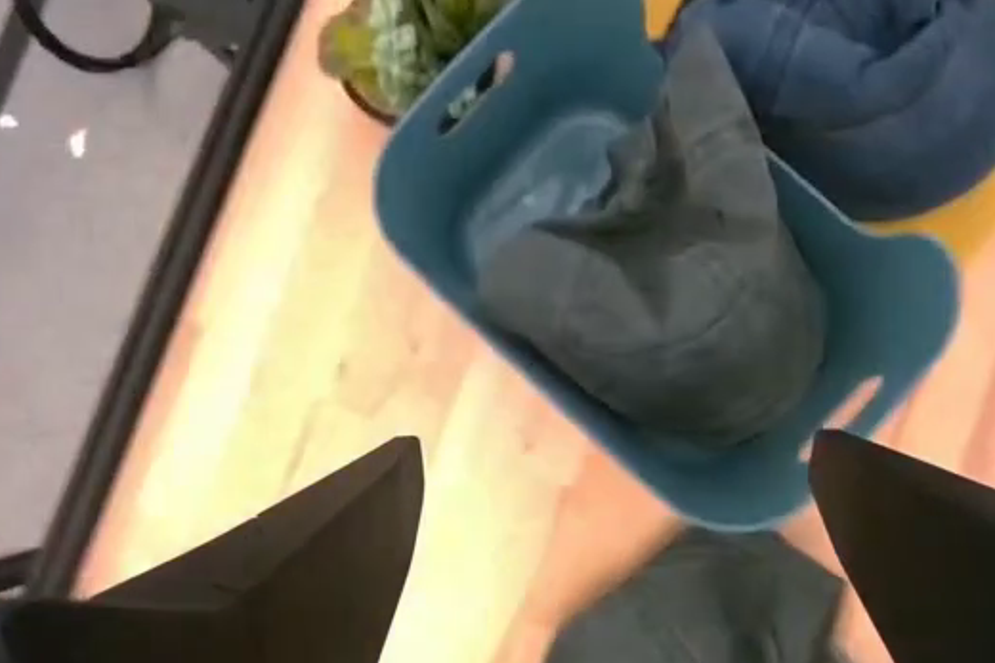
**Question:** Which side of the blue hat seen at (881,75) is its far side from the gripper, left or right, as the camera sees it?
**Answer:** right

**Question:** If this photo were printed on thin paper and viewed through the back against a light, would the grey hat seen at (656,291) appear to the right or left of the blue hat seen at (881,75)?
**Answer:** right

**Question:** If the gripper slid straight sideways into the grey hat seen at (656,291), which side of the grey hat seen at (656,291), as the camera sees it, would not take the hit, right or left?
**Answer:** right

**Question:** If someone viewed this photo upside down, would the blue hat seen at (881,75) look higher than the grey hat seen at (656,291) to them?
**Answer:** no

